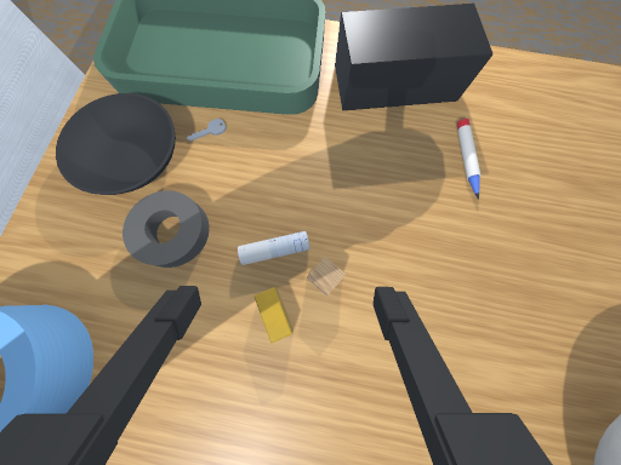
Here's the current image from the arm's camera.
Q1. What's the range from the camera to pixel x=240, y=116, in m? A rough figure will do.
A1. 0.28

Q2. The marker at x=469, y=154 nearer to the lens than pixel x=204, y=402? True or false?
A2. false

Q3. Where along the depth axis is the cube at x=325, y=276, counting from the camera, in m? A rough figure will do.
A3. 0.21

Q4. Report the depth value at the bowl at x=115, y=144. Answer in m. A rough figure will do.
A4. 0.27

